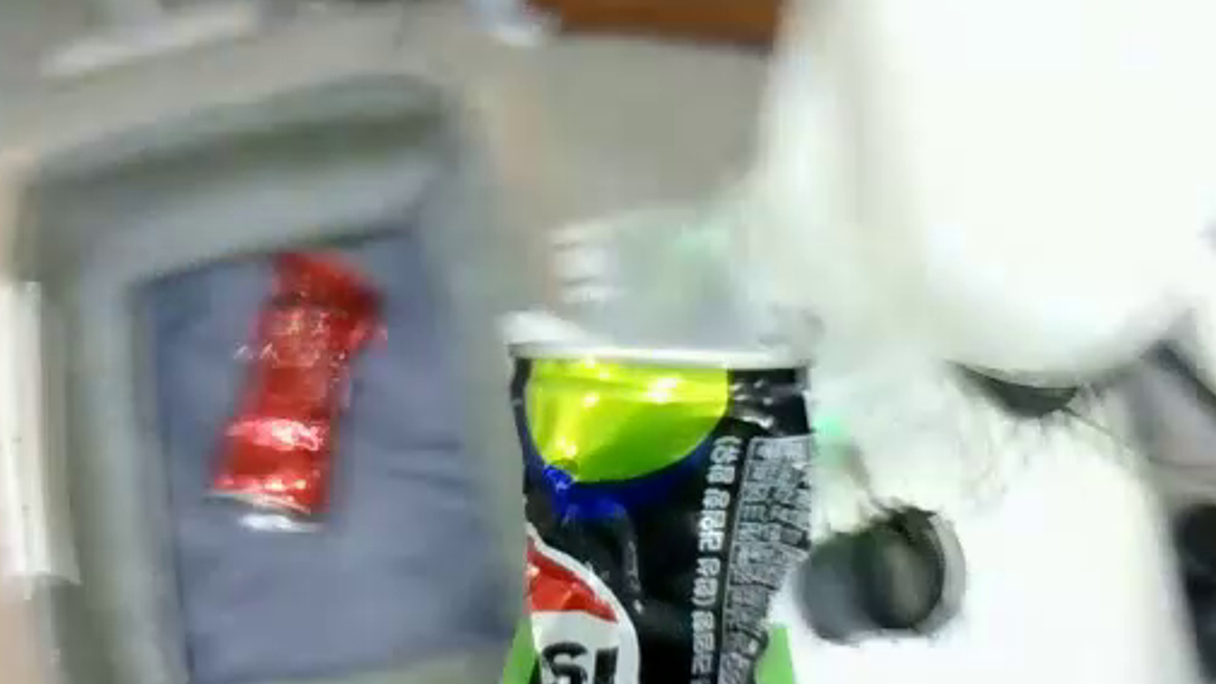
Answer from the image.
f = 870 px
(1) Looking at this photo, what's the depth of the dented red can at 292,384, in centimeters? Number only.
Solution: 38.2
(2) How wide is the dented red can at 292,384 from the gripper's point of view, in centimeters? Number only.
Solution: 4.8
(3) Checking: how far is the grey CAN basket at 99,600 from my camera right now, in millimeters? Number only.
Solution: 352
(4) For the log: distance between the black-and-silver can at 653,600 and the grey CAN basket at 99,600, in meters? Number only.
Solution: 0.325
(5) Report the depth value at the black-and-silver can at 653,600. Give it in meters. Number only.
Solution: 0.124
